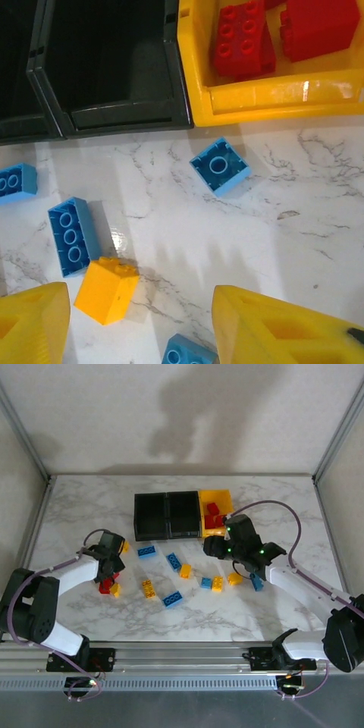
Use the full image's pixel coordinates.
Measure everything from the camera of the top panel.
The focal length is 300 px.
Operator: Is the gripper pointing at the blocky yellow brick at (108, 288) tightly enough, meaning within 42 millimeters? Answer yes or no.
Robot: No
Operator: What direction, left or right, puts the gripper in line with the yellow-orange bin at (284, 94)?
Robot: Right
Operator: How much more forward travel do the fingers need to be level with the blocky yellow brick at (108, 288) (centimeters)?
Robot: 10.1 centimeters
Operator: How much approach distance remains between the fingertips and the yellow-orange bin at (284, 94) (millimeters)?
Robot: 131 millimeters
